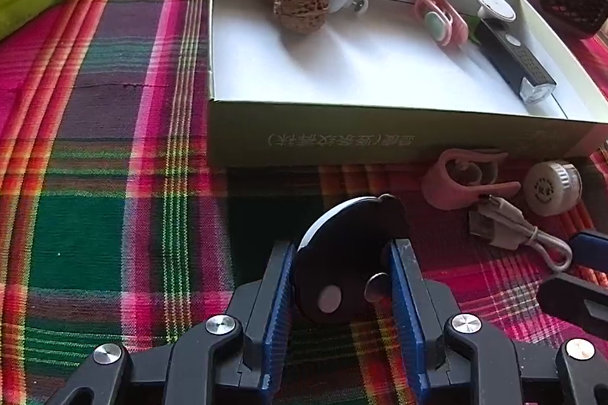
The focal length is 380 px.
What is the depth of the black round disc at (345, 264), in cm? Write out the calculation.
Real size ≈ 4.1 cm
Edge pixels: (326, 324), (368, 195)
Size in the image = √((368 − 326)² + (324 − 195)²) = 136 px
Distance from the camera = focal length × real size ÷ size in the image = 380 × 4.1 ÷ 136 = 11.5 cm
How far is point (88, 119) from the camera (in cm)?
13.5
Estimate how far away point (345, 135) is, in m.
0.139
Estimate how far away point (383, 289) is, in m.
0.113
